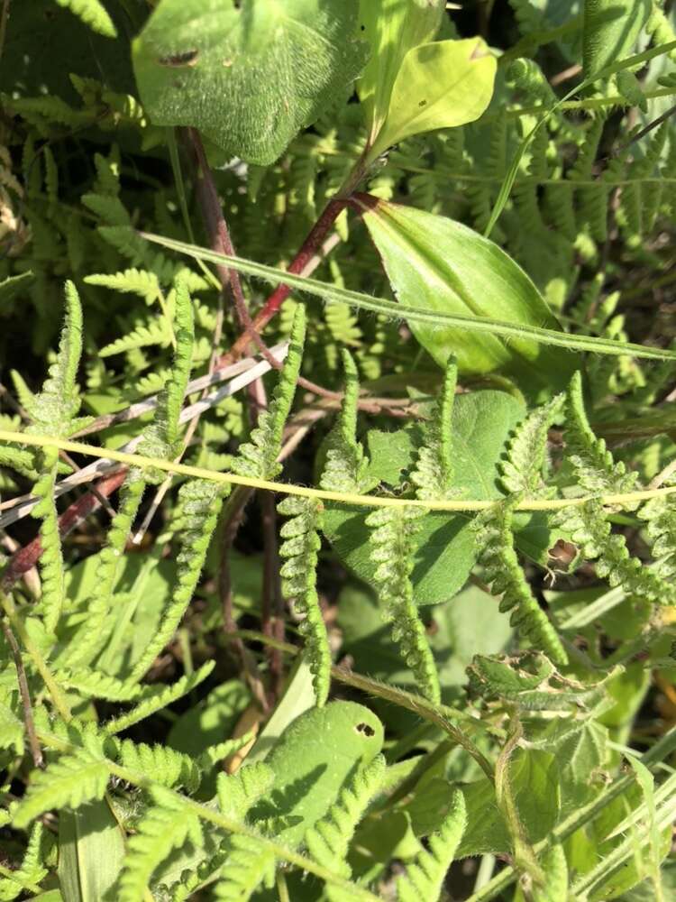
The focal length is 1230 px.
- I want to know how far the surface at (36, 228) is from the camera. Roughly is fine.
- 28 cm
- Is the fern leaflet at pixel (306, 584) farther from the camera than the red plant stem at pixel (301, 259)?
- nope
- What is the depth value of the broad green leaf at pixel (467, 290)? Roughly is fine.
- 26 cm
